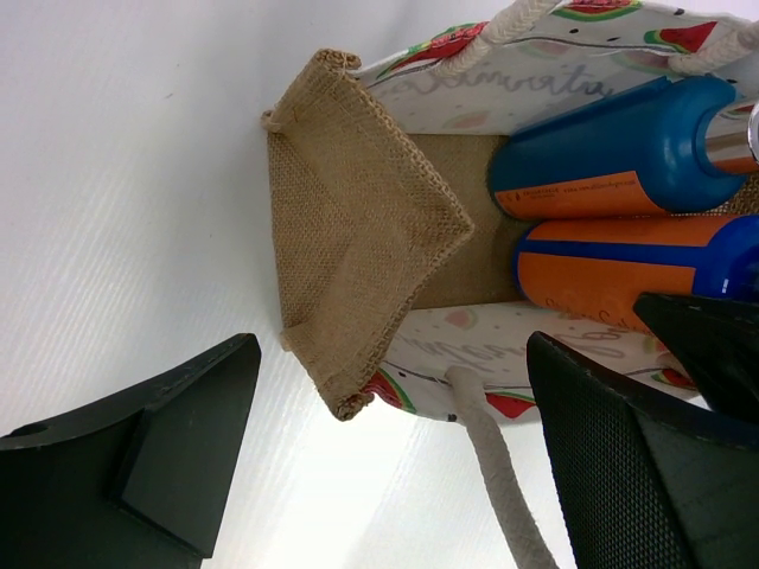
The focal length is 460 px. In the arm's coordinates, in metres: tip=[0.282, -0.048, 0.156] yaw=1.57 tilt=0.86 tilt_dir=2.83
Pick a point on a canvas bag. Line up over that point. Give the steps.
Canvas bag: pixel (357, 237)
Going straight down, the gripper lands at: (372, 335)
Gap right in the image ≈ 0.010 m, after correcting for the viewing angle (in raw pixels, the point is left of the landing spot)
Gap up in the image ≈ 0.038 m
Image right, in the arm's axes = (cos(yaw), sin(yaw)) = (cos(1.57), sin(1.57)) = (0.001, 1.000)
Image up, in the arm's axes = (-sin(yaw), cos(yaw)) = (-1.000, 0.001)
Move = gap right * image right + gap up * image up = 0.010 * (0.001, 1.000) + 0.038 * (-1.000, 0.001) = (-0.038, 0.010) m
New position = tip + move = (0.282, -0.048) + (-0.038, 0.010) = (0.244, -0.038) m
Length of the move = sqrt((-0.038)^2 + 0.010^2) = 0.039 m
Already lined up (within 0.02 m)? 0.039 >= 0.02, so no
